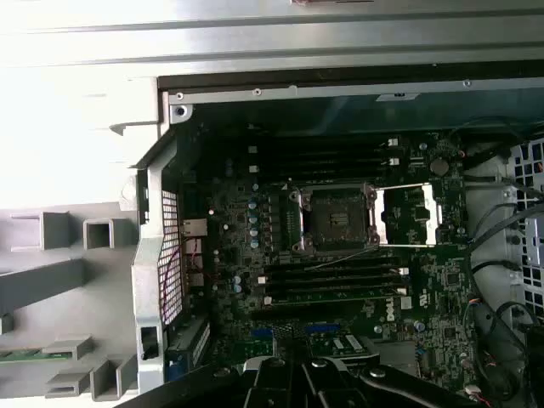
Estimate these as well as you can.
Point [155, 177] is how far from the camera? approx. 22.8 centimeters
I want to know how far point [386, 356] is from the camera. approx. 35.6 centimeters
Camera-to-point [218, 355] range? approx. 35.3 centimeters
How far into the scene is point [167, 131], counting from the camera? approx. 21.6 centimeters
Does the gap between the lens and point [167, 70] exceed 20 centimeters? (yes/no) yes
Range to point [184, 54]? approx. 38.6 centimeters
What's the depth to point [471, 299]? approx. 36.1 centimeters
